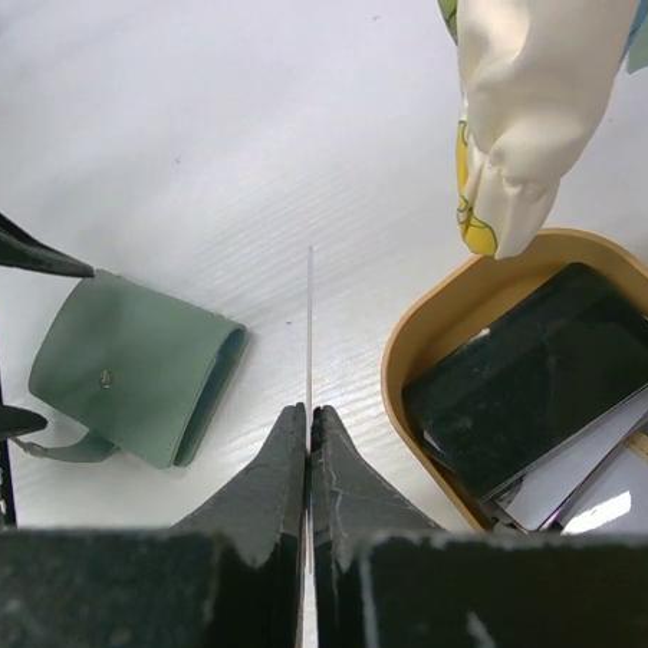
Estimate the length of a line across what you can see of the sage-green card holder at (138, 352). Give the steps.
Physical size ≈ 8.8 cm
Edge pixels: (98, 460), (161, 295)
Apparent size = √((161 − 98)² + (460 − 295)²) = 177 px
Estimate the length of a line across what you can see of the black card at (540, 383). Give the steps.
Physical size ≈ 5.1 cm
Edge pixels: (495, 322), (578, 433)
Apparent size = √((578 − 495)² + (433 − 322)²) = 139 px
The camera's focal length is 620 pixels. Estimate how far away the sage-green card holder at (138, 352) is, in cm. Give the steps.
Depth = focal length × physical size / apparent size = 620 × 8.8 / 177 = 30.8 cm
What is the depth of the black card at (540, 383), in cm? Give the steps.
Depth = focal length × physical size / apparent size = 620 × 5.1 / 139 = 22.7 cm
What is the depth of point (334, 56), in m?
0.35
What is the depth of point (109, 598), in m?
0.03
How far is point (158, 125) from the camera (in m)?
0.38
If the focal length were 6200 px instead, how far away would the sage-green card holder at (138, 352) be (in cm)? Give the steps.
Depth = focal length × physical size / apparent size = 6200 × 8.8 / 177 = 308.2 cm
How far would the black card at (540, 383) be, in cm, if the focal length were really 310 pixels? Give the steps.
Depth = focal length × physical size / apparent size = 310 × 5.1 / 139 = 11.4 cm
